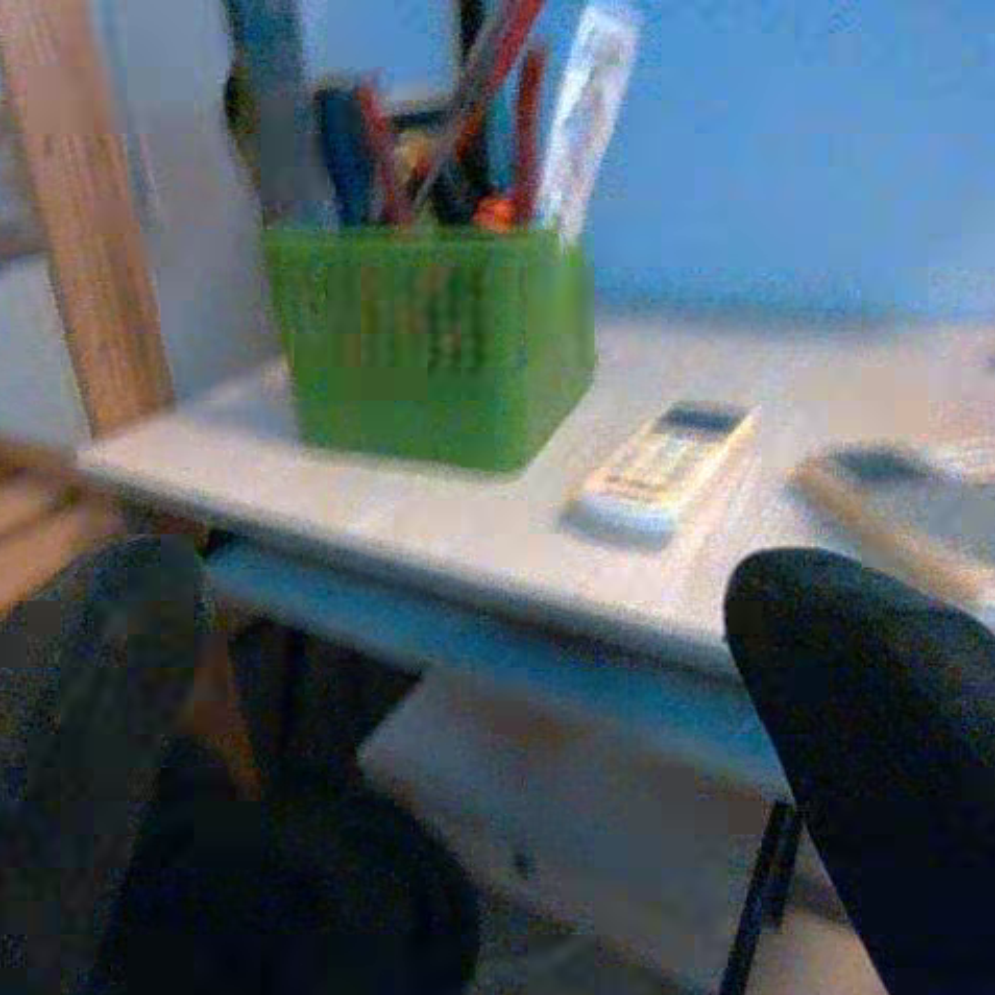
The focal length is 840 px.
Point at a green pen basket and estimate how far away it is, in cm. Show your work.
Position in the image: (424, 334)
Endpoints: (426, 459), (429, 227)
Span in pixels = √((429 − 426)² + (459 − 227)²) = 232 px
True span ≈ 11.8 cm
Depth = focal length × true span / span in pixels = 840 × 11.8 / 232 = 42.7 cm
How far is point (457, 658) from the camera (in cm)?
40.3
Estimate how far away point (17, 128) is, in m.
0.449
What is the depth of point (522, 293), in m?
0.399
